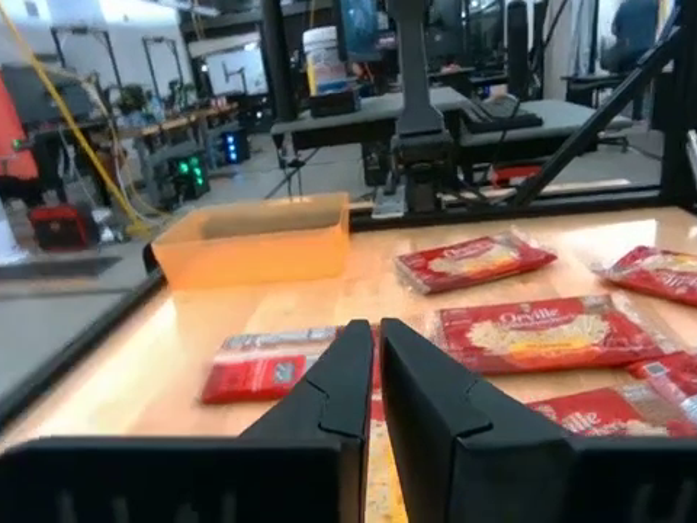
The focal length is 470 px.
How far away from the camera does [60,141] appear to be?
4120 mm

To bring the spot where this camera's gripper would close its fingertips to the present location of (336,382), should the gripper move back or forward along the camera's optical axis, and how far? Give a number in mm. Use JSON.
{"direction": "back", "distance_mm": 36}

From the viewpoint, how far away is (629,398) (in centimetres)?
31.2

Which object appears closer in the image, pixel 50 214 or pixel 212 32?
pixel 50 214

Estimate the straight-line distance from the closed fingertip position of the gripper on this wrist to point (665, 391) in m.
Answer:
0.30

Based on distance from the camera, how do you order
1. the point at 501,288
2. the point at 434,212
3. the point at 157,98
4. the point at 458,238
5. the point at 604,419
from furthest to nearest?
the point at 157,98
the point at 434,212
the point at 458,238
the point at 501,288
the point at 604,419

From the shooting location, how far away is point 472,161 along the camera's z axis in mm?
1066

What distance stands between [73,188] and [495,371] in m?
4.79

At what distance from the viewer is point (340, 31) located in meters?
1.16

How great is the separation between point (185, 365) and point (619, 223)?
1.917 ft

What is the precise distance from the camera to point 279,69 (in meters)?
1.08

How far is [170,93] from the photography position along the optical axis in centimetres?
482.9

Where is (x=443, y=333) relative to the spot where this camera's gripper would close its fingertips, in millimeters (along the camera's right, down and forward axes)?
(79, 45, 317)

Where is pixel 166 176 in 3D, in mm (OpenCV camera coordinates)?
(-1860, -864, 4730)

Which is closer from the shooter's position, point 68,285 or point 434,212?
point 434,212

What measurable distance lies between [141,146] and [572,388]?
4.84 metres

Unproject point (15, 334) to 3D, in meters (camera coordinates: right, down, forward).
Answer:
(-1.807, 0.398, 2.463)

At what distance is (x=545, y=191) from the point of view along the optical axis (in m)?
0.77

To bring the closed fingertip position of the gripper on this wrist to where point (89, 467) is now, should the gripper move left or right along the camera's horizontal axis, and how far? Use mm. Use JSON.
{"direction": "left", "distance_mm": 26}

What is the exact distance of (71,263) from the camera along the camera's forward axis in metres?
3.54

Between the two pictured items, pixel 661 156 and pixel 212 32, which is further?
pixel 212 32

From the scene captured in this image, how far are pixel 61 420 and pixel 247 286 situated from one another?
265 mm

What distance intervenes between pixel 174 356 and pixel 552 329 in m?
0.35

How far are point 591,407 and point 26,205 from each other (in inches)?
191.74

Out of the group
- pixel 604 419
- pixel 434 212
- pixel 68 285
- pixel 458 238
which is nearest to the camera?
pixel 604 419

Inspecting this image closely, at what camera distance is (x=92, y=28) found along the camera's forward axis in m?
4.40

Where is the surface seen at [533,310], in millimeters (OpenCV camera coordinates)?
(171, 45, 440)
